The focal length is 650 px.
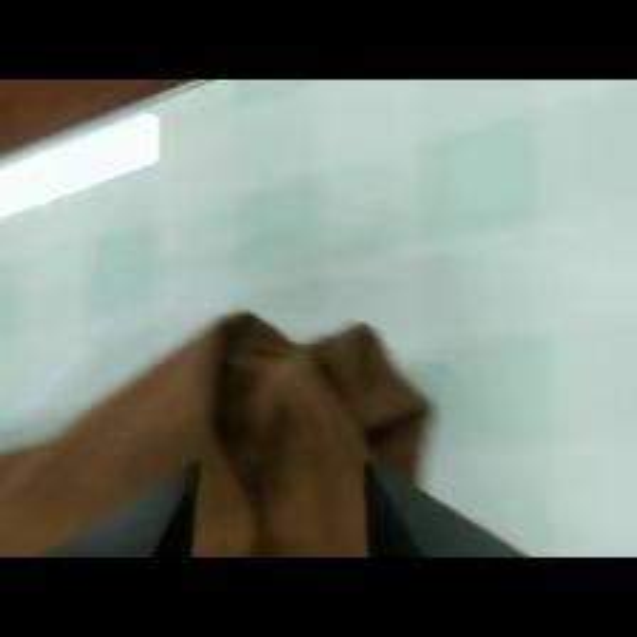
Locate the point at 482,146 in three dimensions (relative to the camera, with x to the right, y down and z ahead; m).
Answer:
(0.073, -0.074, 0.232)

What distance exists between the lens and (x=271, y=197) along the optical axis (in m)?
0.268

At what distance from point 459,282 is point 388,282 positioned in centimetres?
2.6

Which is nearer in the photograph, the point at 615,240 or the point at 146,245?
the point at 615,240

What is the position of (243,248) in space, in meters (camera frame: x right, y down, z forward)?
(-0.014, -0.044, 0.273)

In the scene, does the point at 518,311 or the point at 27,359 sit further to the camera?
the point at 27,359

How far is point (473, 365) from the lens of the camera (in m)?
0.227

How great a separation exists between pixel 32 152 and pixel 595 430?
0.960ft

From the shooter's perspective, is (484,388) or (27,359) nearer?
(484,388)

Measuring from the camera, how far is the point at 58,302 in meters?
0.317

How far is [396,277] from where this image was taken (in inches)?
9.53

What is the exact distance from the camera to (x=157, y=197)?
0.969 ft

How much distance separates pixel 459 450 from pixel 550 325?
0.052 metres

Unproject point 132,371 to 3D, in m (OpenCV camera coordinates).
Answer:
(-0.065, 0.008, 0.293)

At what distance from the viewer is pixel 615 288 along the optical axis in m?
0.208

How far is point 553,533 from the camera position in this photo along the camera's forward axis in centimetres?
21.1

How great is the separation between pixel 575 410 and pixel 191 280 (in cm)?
16.0

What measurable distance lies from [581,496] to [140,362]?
7.22 inches

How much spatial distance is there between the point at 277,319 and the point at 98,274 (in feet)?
0.325

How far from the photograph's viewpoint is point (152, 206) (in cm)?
29.7

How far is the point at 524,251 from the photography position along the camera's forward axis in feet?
0.726
